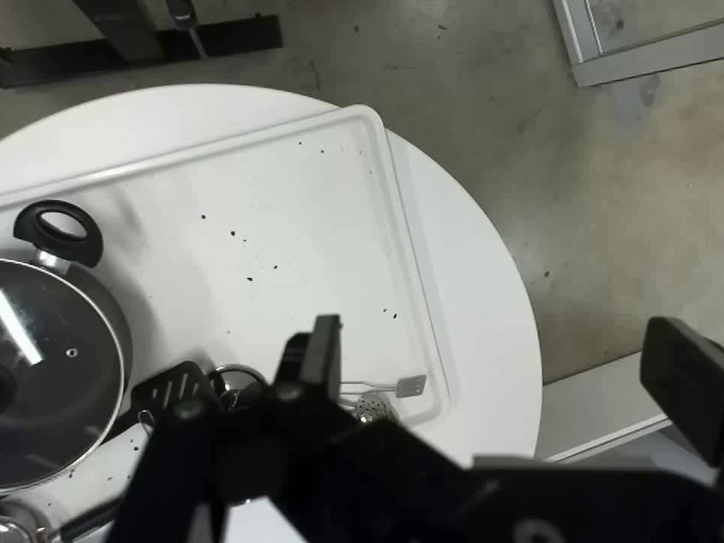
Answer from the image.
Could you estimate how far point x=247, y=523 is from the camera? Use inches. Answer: The camera is 28.9 in from point x=247, y=523.
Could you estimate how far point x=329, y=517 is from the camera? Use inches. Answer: The camera is 4.0 in from point x=329, y=517.
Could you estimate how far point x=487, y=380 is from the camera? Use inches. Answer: The camera is 30.2 in from point x=487, y=380.
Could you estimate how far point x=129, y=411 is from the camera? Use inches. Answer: The camera is 26.2 in from point x=129, y=411.
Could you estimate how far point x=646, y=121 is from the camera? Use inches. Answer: The camera is 61.9 in from point x=646, y=121.
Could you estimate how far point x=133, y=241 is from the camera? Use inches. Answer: The camera is 26.3 in from point x=133, y=241.
